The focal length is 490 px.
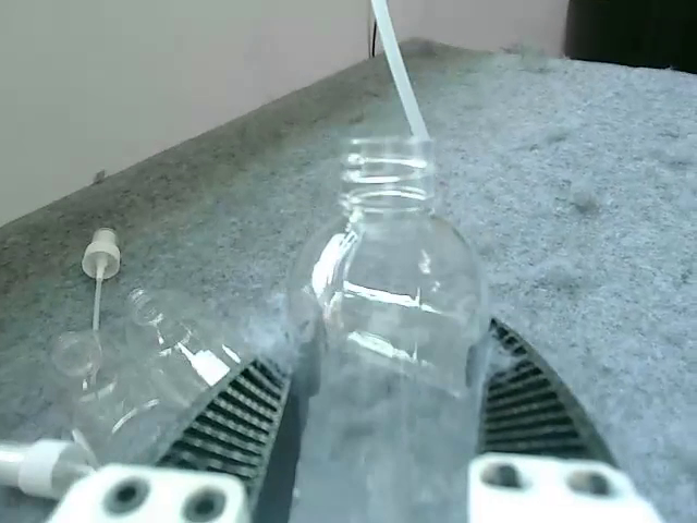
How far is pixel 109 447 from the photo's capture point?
9.19 inches

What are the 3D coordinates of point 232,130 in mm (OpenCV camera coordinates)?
(-122, -137, 519)

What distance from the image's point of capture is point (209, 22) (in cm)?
48.3

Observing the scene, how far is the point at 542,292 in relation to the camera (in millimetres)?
280

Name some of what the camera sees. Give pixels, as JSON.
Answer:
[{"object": "tube", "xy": [400, 75]}, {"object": "bottle", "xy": [391, 282]}]

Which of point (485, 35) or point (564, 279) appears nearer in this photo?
point (564, 279)

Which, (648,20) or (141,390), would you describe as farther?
(648,20)

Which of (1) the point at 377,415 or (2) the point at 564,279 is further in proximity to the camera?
(2) the point at 564,279

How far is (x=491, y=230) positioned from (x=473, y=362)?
241mm

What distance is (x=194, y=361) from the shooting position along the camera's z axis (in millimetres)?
269

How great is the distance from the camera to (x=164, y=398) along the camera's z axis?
0.827ft

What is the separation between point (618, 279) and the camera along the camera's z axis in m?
0.281

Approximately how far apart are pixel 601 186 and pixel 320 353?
0.320 meters

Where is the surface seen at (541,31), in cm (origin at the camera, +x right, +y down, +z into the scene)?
(38.6, -45.7, 98.1)

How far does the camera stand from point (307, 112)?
0.536 m

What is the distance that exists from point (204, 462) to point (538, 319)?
8.62 inches

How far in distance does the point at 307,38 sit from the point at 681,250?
0.452m

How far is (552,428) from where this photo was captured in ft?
0.291
